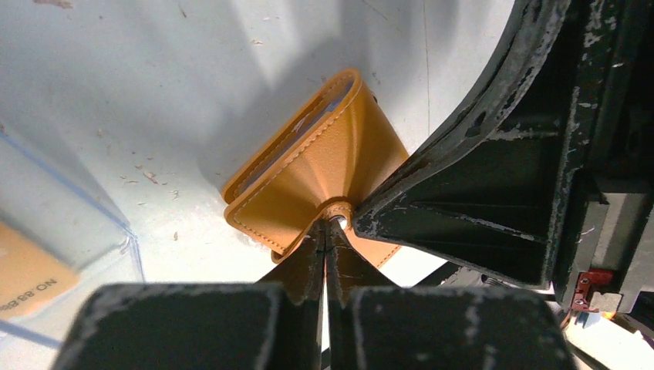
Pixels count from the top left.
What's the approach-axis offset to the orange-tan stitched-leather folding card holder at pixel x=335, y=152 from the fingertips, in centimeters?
1.6 cm
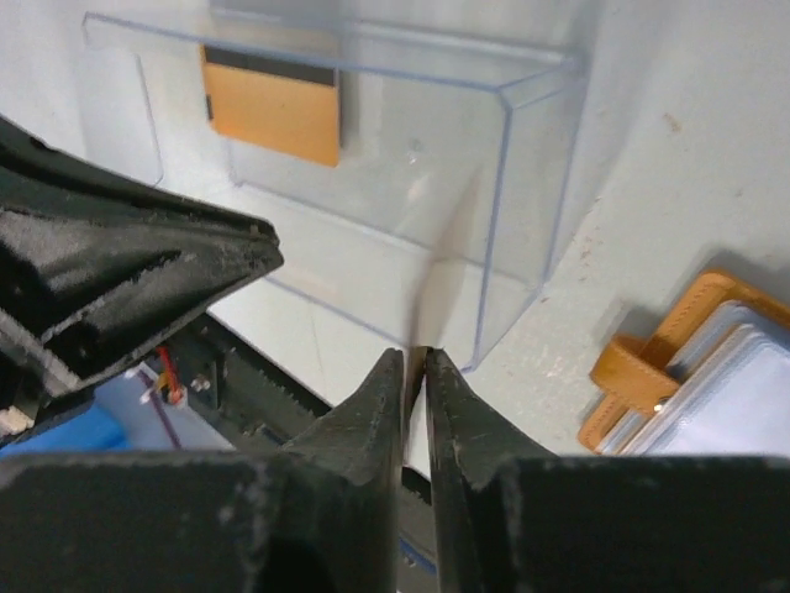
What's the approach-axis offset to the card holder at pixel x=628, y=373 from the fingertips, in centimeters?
2.4 cm
